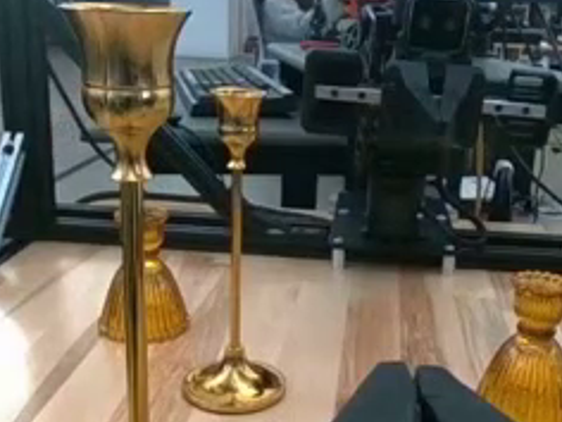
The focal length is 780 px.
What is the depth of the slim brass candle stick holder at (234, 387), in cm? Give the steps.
Real size ≈ 19.6 cm
Edge pixels: (234, 89), (234, 413)
Size in the image = 413 - 89 = 324 px
Depth = focal length * real size / size in the image = 780 * 19.6 / 324 = 47.2 cm
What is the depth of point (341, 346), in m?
0.578
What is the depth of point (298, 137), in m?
1.048
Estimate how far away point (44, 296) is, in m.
0.640
